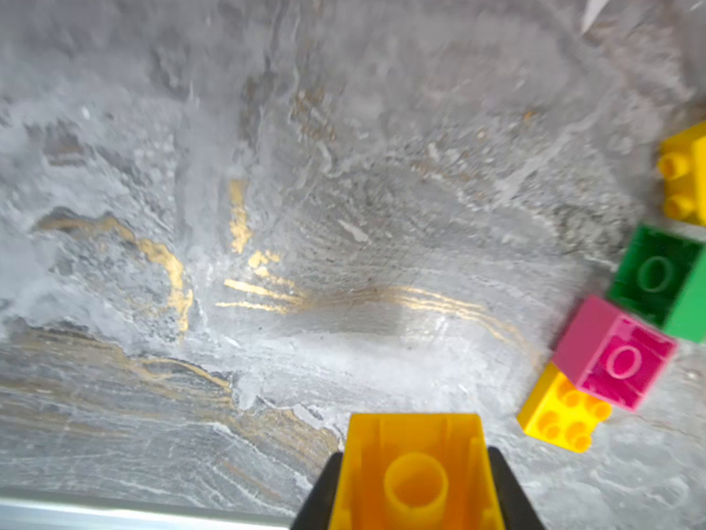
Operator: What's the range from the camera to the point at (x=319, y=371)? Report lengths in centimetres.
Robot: 15.2 centimeters.
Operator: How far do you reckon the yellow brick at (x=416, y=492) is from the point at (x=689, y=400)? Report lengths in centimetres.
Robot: 17.8 centimeters.
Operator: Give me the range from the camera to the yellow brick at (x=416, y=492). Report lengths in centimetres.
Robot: 7.6 centimeters.
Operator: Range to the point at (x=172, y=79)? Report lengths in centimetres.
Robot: 12.1 centimeters.
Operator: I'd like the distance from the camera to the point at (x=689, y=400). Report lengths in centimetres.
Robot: 16.2 centimeters.
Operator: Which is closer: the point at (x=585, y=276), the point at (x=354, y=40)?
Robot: The point at (x=354, y=40).
